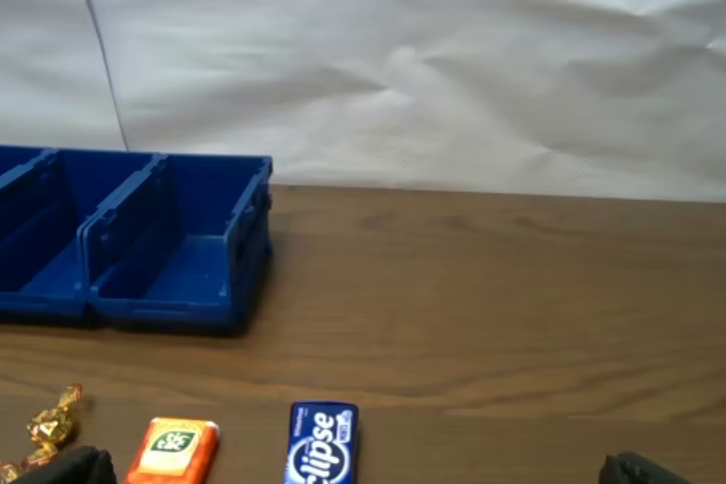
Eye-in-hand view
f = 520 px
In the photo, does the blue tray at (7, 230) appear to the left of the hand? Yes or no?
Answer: Yes.
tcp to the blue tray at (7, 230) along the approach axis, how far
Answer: Looks like 29.7cm.
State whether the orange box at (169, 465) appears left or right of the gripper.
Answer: Looks like left.
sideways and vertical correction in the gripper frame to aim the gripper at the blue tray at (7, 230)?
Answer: It's 27.9cm left and 7.4cm down in the gripper's frame.
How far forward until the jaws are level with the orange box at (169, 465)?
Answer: 12.0cm more.
